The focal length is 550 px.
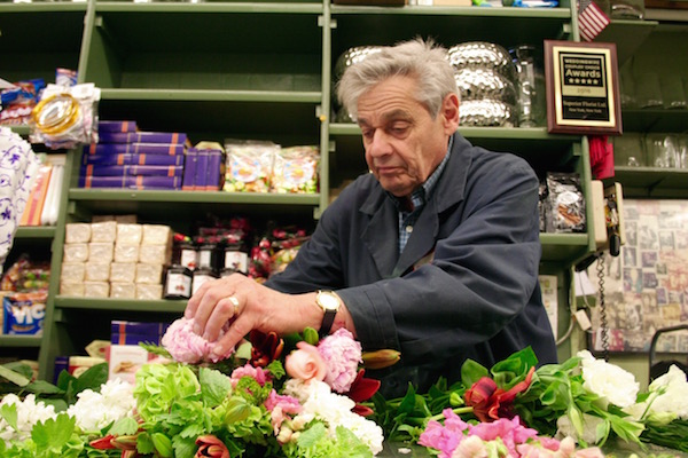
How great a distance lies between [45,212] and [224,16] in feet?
3.59

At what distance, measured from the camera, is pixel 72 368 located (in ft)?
6.73

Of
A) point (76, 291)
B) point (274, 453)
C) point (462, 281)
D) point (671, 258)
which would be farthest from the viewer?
point (671, 258)

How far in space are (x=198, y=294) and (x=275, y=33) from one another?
2.02 m

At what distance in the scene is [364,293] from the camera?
774mm

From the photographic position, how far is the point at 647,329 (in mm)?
2748

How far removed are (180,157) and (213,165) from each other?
14cm

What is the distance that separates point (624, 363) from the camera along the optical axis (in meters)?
2.75

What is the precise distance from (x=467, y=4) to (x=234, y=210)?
4.27 feet

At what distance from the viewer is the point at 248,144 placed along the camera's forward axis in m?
2.27

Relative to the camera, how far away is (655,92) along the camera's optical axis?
293 cm

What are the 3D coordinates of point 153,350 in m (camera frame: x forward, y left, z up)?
(0.68, 0.24, -0.15)

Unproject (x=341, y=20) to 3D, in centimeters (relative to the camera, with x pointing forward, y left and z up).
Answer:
(227, 1, 87)

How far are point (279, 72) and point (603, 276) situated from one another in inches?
75.4

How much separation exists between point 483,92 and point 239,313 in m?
1.72

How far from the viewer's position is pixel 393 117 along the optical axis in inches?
47.3

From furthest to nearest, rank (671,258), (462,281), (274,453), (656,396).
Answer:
1. (671,258)
2. (462,281)
3. (656,396)
4. (274,453)

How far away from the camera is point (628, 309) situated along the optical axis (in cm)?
277

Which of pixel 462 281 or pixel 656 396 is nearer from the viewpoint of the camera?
pixel 656 396

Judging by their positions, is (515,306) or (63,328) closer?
(515,306)

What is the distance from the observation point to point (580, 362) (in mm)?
656

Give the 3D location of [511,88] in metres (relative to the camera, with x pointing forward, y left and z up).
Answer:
(2.18, -0.67, 0.56)
